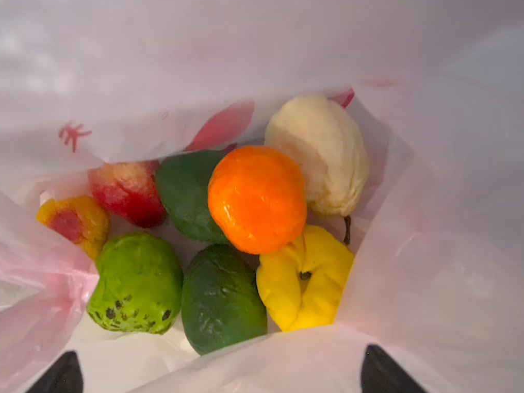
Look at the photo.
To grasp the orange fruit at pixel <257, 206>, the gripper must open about 5.6 centimetres.
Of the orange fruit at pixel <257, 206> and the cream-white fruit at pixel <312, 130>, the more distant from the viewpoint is the cream-white fruit.
